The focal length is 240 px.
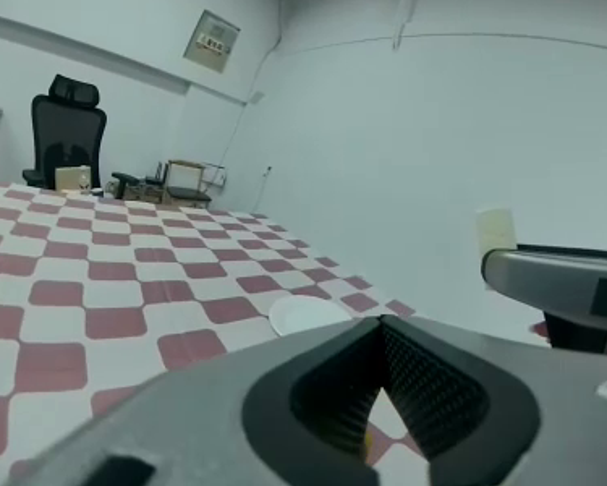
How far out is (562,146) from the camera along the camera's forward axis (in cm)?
67.5

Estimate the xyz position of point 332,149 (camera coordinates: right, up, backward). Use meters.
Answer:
(0.200, 0.697, -1.744)

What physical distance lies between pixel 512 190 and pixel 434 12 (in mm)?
1409

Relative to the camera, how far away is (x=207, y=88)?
233.1 centimetres

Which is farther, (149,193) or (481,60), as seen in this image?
(149,193)

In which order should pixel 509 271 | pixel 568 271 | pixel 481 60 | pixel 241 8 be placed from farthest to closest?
1. pixel 241 8
2. pixel 481 60
3. pixel 509 271
4. pixel 568 271

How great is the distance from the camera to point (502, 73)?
2.741 feet

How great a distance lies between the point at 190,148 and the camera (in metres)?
2.57

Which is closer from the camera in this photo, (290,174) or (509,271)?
(509,271)

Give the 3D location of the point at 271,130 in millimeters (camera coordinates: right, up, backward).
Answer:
(-362, 1104, -2326)

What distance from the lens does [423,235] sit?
1266 mm

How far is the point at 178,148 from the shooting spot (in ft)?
8.21

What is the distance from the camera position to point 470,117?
39.75 inches

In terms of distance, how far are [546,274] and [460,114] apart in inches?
55.78

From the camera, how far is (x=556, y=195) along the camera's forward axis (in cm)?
73.2

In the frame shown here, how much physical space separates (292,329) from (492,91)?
4.850 feet

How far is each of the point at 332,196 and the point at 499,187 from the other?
1116 mm

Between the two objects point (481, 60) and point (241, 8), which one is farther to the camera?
point (241, 8)

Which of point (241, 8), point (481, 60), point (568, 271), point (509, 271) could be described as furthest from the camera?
point (241, 8)

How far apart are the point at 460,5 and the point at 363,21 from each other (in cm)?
84.8

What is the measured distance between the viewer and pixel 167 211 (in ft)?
2.52

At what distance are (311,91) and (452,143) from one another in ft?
4.55

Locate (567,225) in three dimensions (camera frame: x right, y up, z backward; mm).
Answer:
(1176, 25, -704)
